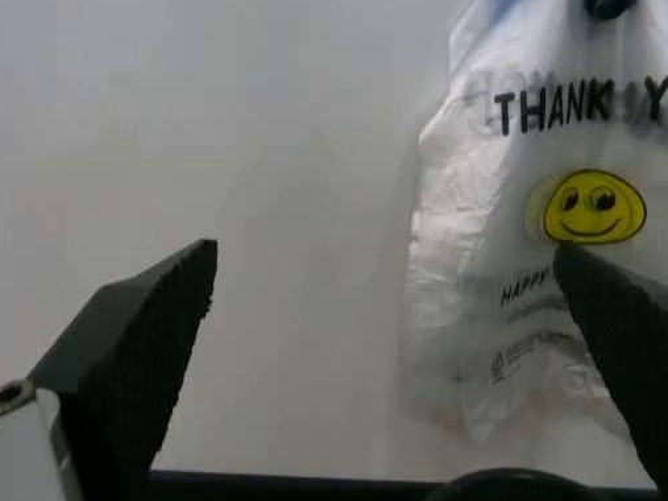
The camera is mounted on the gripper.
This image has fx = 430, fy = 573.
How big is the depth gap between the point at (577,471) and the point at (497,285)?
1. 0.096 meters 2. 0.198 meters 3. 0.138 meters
3. 0.138 meters

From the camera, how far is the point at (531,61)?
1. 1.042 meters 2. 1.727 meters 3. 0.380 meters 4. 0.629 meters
3. 0.380 meters

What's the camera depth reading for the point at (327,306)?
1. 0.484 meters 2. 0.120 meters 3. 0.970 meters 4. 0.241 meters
1. 0.484 meters

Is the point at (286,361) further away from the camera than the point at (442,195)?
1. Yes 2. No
1. Yes

